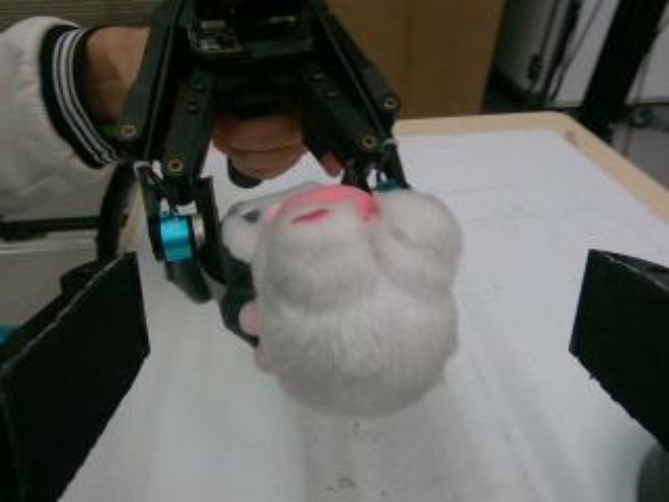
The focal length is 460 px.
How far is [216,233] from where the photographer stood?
14.8 centimetres

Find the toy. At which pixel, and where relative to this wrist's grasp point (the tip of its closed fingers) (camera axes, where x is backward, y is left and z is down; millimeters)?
(352, 304), offset (22, -1, 4)

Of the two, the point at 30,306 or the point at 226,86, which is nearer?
the point at 226,86

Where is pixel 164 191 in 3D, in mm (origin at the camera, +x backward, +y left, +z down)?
(-153, 59, -21)

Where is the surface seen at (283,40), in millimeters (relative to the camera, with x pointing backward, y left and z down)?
(-183, 21, -85)

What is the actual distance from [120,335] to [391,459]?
22.4cm

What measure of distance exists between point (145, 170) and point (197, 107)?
31mm

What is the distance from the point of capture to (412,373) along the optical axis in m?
0.09

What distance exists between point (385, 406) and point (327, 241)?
0.124ft

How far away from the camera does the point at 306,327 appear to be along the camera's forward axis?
9.2cm

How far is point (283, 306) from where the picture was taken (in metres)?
0.10

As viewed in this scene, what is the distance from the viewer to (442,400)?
293mm

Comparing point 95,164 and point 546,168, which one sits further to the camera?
point 546,168

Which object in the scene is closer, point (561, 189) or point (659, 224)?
point (659, 224)

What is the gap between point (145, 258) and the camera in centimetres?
39.6

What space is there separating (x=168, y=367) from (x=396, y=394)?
0.25 meters

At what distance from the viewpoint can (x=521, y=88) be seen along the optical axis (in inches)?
83.63

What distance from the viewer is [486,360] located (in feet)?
1.04
